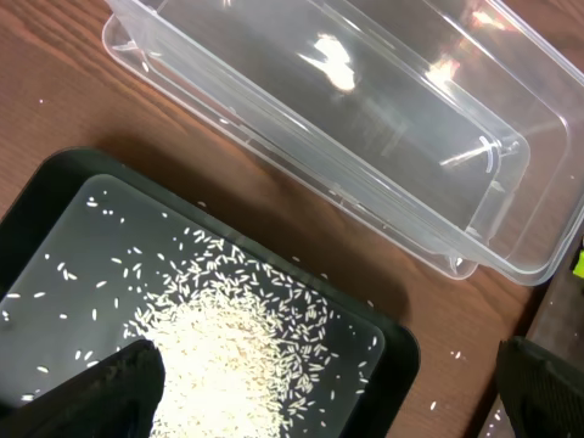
The point at <570, 146> appears at a camera distance of 0.25 m.
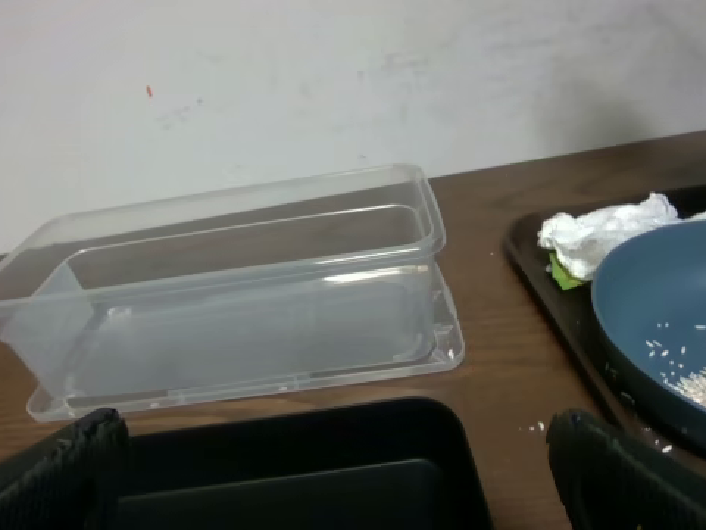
The point at <619, 461> appears at a camera distance of 0.07 m.
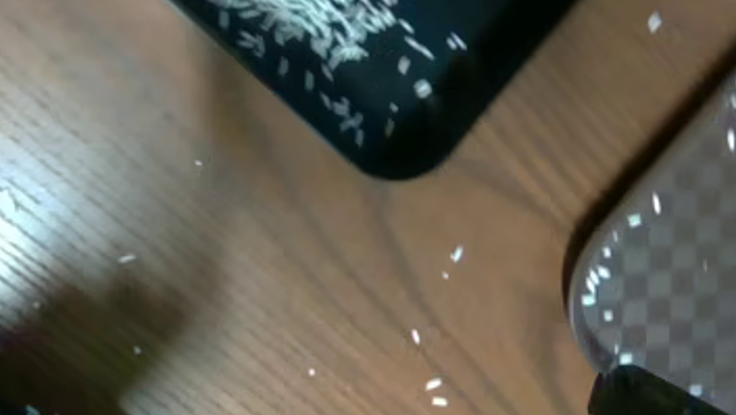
The point at <566, 372> appears at a camera distance of 0.33 m.
